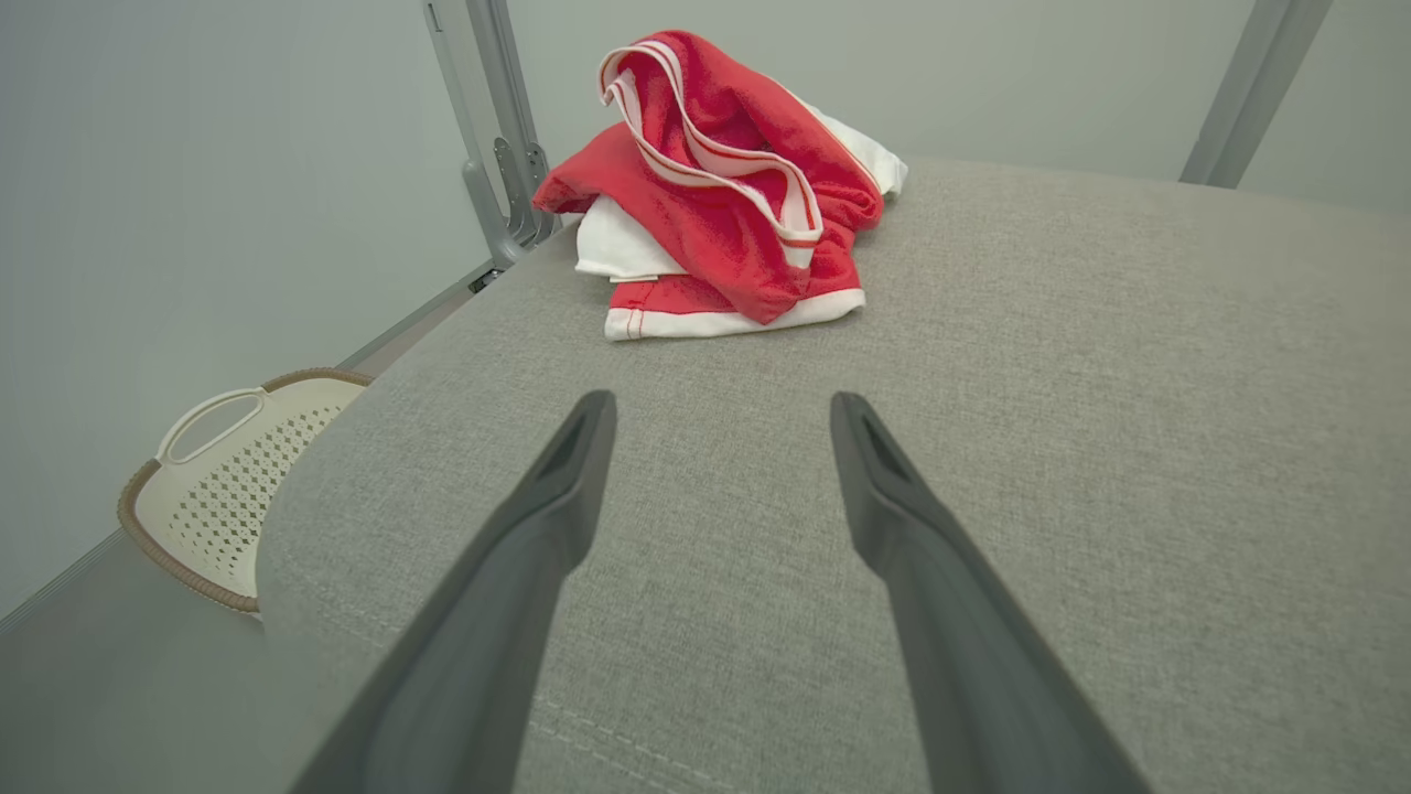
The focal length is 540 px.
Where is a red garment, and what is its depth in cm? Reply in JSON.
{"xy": [742, 222], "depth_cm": 25.5}
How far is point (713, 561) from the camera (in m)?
0.188
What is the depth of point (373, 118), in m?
0.687
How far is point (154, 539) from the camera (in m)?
0.500
